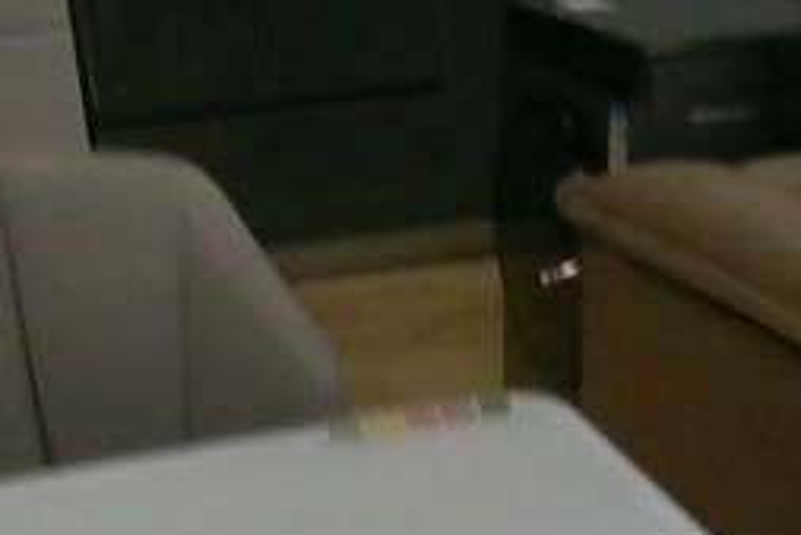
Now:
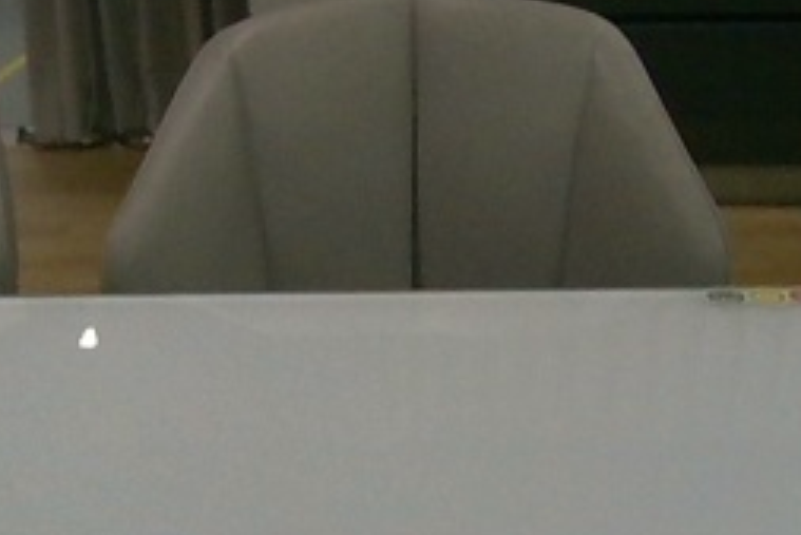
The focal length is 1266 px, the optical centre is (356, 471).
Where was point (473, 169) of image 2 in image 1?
[82, 331]
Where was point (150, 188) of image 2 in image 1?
out of view
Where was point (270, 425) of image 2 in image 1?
out of view
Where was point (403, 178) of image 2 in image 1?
[12, 350]
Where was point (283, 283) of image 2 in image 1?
out of view
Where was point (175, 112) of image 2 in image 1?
out of view
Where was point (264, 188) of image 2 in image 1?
out of view
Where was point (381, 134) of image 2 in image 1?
out of view
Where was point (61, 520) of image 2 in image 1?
out of view
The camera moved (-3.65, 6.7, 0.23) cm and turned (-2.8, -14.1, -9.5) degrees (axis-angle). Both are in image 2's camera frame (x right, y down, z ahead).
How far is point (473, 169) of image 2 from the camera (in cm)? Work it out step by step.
Same point in image 1: (82, 331)
Lens distortion: small
With the camera's turn undone = (82, 331) rotated by (2.8, 14.1, 9.5) degrees = (427, 254)
Parallax in y = 254 - 169 = 85 px
Pixels from centre = 254 - 471 = -217 px
Depth = (focal length * move down - pixels from centre * move ahead) / parallax = (1266 * 6.7 - (-217) * 0.23) / 85 = (8482.2 - (-49.91)) / 85 = 8532.11 / 85 = 100.4 cm
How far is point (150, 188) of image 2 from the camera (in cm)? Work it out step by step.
Same point in image 1: out of view, so can't triangulate
Estimated depth ~ 94.5 cm
